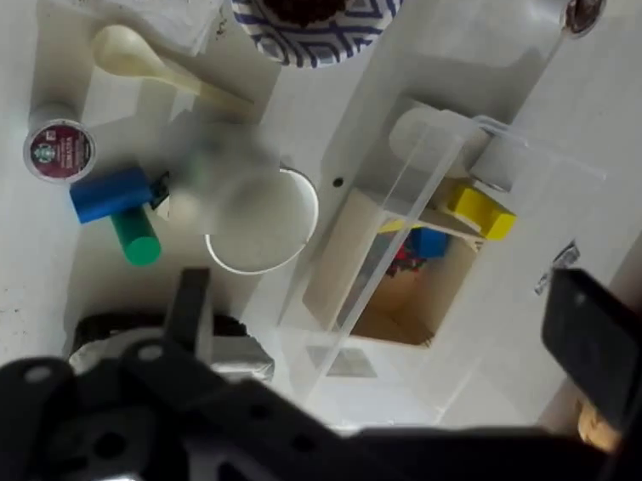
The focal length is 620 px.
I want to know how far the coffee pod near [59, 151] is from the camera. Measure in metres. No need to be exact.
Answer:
It's 0.42m away.
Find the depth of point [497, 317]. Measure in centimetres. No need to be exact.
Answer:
Approximately 84cm.
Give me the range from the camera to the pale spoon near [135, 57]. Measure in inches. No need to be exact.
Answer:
17in, roughly.
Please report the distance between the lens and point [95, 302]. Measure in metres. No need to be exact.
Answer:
Close to 0.55m.
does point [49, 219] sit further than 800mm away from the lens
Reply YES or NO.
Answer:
NO.
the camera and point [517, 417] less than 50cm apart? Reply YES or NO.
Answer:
NO.
